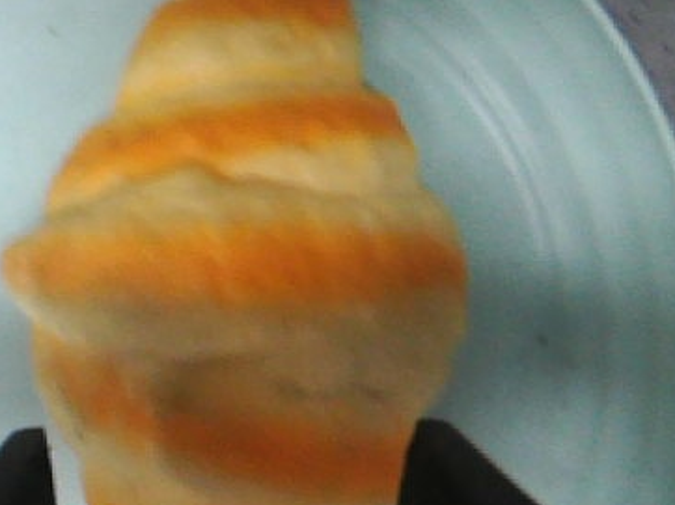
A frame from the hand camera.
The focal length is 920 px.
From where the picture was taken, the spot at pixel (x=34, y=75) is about 17.6 cm away.
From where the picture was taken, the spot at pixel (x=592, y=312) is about 20.3 cm away.
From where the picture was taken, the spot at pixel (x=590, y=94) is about 19.1 cm away.
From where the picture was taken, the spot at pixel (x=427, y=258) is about 15.8 cm away.
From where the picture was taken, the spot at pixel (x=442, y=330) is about 16.1 cm away.
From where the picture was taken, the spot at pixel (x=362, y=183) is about 15.5 cm away.
